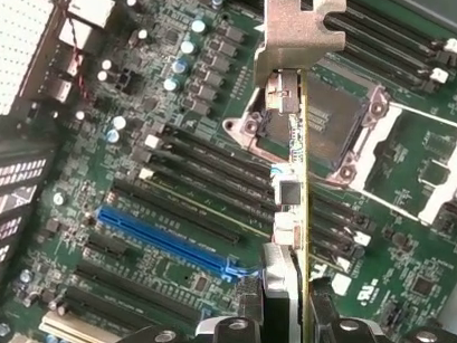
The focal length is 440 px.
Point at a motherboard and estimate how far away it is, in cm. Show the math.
Position in the image: (150, 225)
Edges: (46, 98), (453, 284)
Span in the image = √((453 - 46)² + (284 - 98)²) = 447 px
Physical span ≈ 30.1 cm
Distance from the camera = focal length × physical span / span in the image = 440 × 30.1 / 447 = 29.6 cm
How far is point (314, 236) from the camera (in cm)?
29.5
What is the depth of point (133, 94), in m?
0.29
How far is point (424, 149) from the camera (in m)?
0.30
